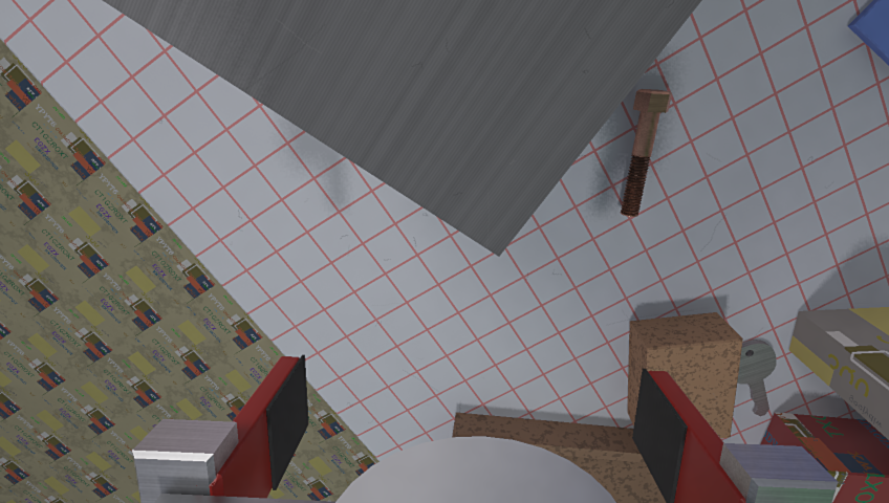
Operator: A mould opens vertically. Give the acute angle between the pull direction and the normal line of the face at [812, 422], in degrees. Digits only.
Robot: 90
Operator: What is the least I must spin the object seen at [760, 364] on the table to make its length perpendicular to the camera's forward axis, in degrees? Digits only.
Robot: 67
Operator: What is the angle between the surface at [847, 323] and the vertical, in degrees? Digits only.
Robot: 0
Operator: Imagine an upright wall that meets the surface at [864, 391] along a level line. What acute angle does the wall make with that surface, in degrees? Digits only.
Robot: 0
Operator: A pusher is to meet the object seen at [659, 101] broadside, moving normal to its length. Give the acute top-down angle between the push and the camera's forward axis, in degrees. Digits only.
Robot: 87
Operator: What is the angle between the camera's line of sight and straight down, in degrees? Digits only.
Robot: 23
